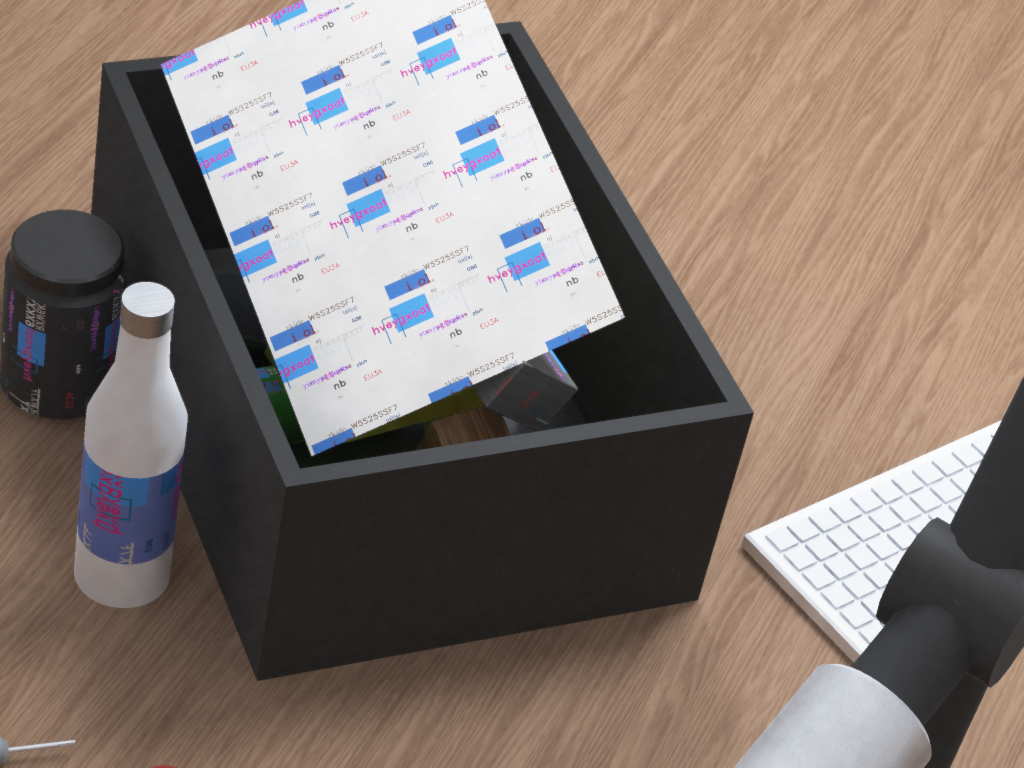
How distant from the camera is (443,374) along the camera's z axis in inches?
69.42

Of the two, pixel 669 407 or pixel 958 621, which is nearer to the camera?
pixel 958 621

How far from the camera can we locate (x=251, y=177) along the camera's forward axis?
6.019ft

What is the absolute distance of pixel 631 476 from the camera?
1.748 m

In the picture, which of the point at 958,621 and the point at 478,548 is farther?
the point at 478,548

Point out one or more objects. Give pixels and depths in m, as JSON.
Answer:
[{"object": "bottle", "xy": [132, 460], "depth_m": 1.693}]

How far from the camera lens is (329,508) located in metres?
1.667

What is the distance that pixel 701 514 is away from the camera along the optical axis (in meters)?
1.801

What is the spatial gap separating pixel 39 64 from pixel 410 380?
546 millimetres

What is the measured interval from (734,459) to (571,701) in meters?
0.181

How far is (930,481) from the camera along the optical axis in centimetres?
195.5

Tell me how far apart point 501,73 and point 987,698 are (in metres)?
0.506

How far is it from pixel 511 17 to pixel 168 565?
0.691 m

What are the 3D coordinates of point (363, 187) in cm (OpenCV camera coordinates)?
(-9.4, -12.4, 181.7)

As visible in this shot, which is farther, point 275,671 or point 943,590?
point 275,671

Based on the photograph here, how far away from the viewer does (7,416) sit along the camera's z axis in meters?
1.886

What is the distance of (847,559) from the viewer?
74.32 inches

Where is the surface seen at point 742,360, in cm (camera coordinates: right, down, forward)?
(16.4, -1.7, 204.2)
